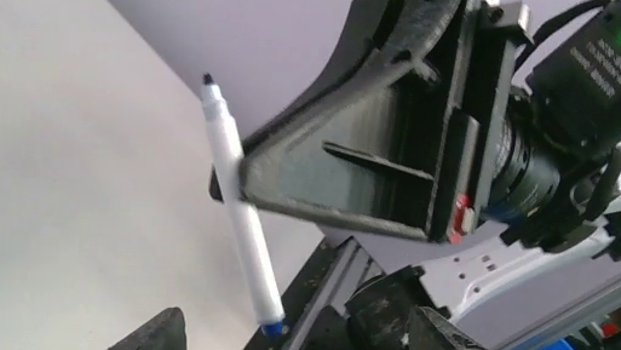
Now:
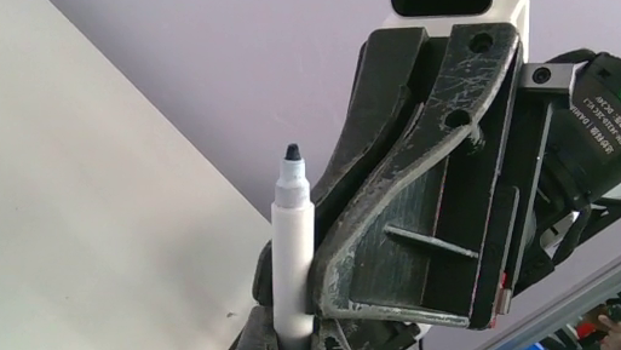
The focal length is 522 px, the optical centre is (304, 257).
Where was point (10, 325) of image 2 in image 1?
[46, 294]
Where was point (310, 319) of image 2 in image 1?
moved
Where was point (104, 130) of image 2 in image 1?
[138, 108]
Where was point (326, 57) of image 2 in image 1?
hidden
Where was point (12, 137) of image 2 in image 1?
[50, 111]
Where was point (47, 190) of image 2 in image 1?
[83, 165]
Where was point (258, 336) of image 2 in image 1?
on the gripper
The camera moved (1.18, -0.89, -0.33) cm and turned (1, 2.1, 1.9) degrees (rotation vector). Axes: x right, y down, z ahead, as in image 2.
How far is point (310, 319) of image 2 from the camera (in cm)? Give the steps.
Same point in image 1: it moved, so can't triangulate
Depth by eye ≈ 12.1 cm
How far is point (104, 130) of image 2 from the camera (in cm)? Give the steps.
Same point in image 1: (138, 108)
Lens distortion: small
Without the rotation = (138, 108) rotated by (-1, -2.1, -1.9) degrees = (113, 122)
Shift in x = 113 - 104 = 9 px, too small to triangulate
Depth by eye ≈ 62.7 cm
